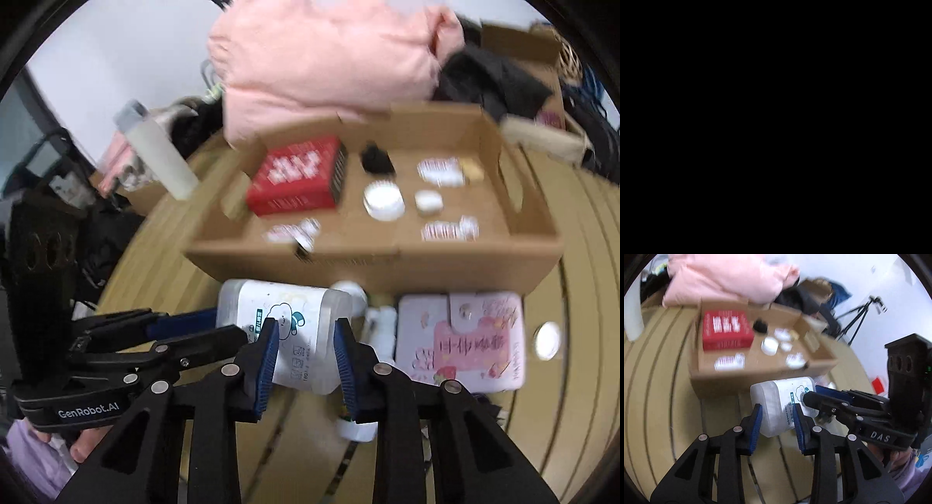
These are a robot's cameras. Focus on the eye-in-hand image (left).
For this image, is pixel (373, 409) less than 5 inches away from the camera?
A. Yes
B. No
A. Yes
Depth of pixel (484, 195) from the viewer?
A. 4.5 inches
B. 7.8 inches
B. 7.8 inches
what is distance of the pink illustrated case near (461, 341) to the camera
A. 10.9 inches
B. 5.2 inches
B. 5.2 inches
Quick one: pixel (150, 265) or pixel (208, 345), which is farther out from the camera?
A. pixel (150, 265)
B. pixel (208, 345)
A. pixel (150, 265)
